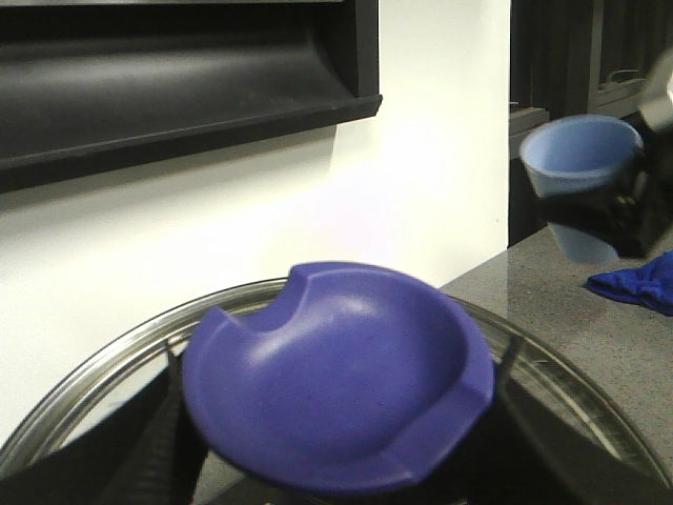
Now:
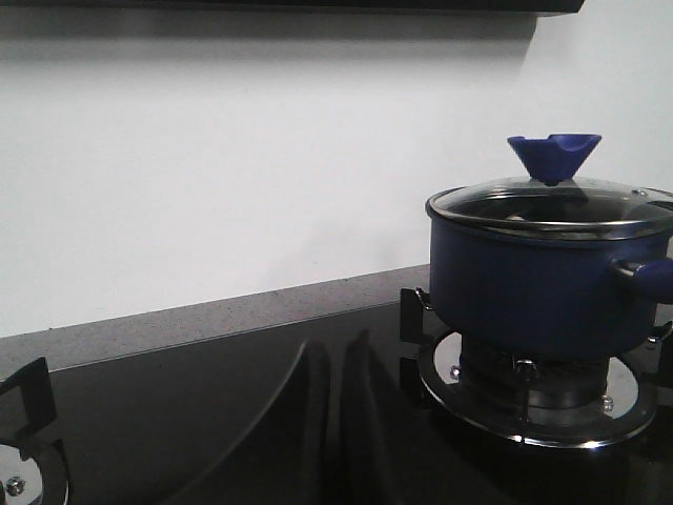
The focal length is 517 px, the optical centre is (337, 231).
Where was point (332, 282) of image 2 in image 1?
hidden
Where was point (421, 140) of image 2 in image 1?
[241, 267]
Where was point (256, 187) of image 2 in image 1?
[37, 389]
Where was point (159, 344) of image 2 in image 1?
out of view
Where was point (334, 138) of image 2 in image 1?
[136, 296]
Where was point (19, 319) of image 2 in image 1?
out of view
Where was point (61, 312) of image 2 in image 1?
out of view
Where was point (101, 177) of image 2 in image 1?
out of view
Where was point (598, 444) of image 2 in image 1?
out of view
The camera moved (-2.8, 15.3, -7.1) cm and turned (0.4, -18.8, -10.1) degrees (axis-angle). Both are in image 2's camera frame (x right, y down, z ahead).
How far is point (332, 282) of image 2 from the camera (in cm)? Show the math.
Match in image 1: hidden, so can't triangulate
Estimated depth ≈ 63.5 cm
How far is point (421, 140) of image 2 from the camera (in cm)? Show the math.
Match in image 1: (241, 267)
Lens distortion: small
Without the rotation = (241, 267) rotated by (-0.4, 18.8, 10.1) degrees = (406, 268)
Parallax in y = 268 - 140 = 128 px
Pixels from centre = 268 - 231 = 37 px
Depth = (focal length * move down - pixels from centre * move ahead) / parallax = (517 * 15.3 - 37 * (-7.1)) / 128 = (7910.1 - (-262.7)) / 128 = 8172.8 / 128 = 63.9 cm
